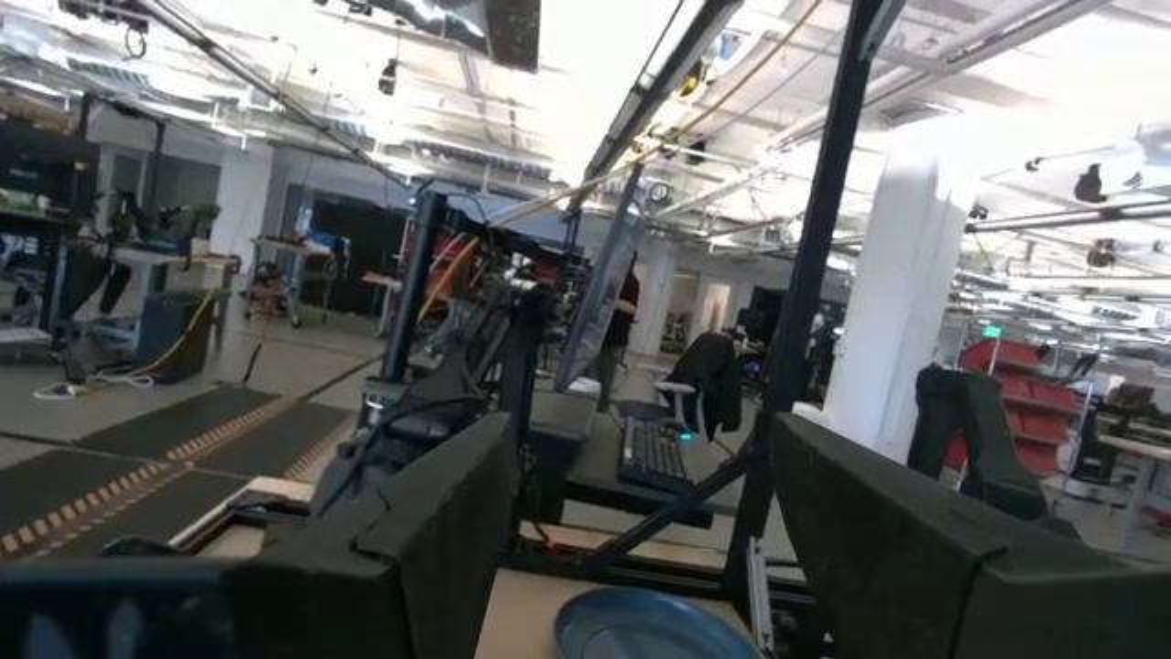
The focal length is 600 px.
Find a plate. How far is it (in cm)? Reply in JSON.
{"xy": [619, 623], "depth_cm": 76.6}
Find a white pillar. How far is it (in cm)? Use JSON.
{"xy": [924, 198], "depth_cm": 386.1}
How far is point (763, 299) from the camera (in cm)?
521.1
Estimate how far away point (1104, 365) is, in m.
4.788
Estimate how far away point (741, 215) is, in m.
5.396
